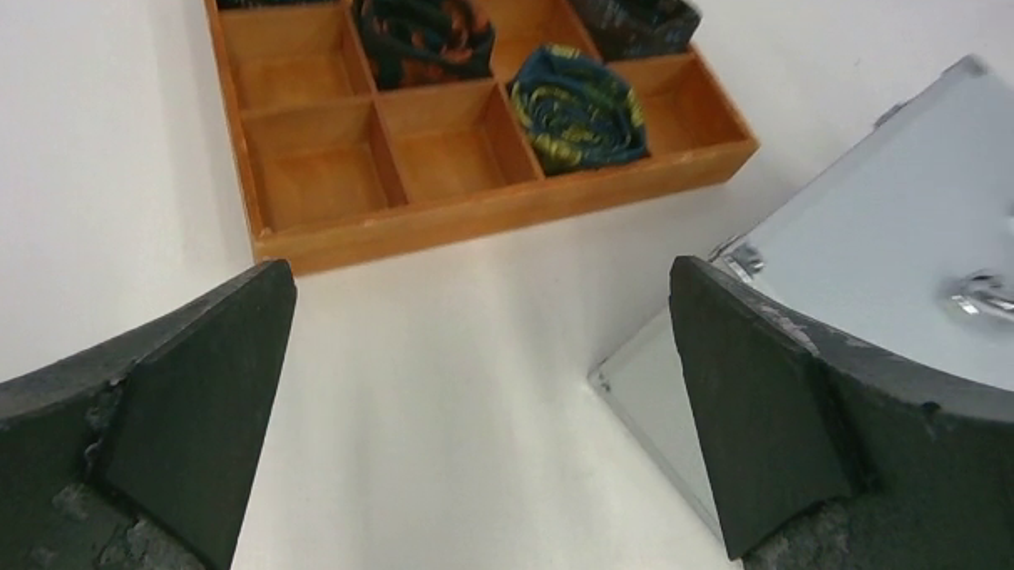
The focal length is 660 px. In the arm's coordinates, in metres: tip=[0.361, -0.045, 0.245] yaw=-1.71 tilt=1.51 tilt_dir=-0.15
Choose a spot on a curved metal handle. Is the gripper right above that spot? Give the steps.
Curved metal handle: pixel (983, 293)
Where the gripper would land: (397, 487)
Offset right in the picture ≈ 0.224 m
Offset up in the picture ≈ 0.047 m
Picture right, in the arm's axes = (cos(yaw), sin(yaw)) = (cos(-1.71), sin(-1.71)) = (-0.139, -0.990)
Picture up, in the arm's axes = (-sin(yaw), cos(yaw)) = (0.990, -0.139)
Move = offset right × picture right + offset up × picture up = 0.224 × (-0.139, -0.990) + 0.047 × (0.990, -0.139) = (0.015, -0.228) m
Goal = tip + move = (0.361, -0.045) + (0.015, -0.228) = (0.376, -0.273) m
Length of the move = √(0.015² + (-0.228)²) = 0.228 m
Lined up (within 0.02 m)? 0.228 ≥ 0.02, so no
